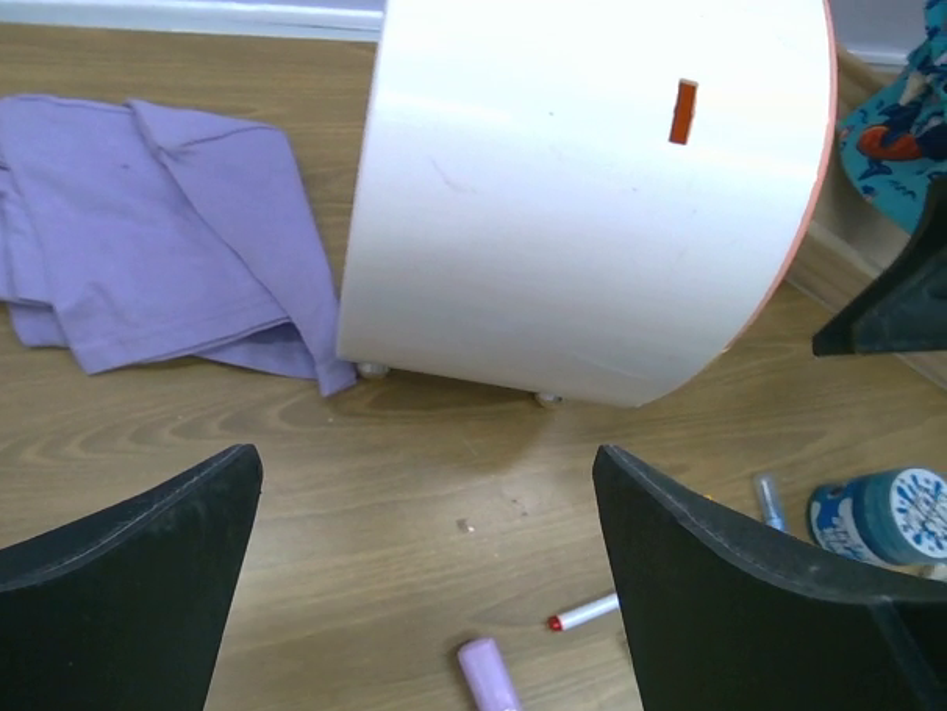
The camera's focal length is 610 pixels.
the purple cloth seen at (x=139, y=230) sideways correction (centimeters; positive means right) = -18.3
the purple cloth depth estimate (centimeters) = 37.0
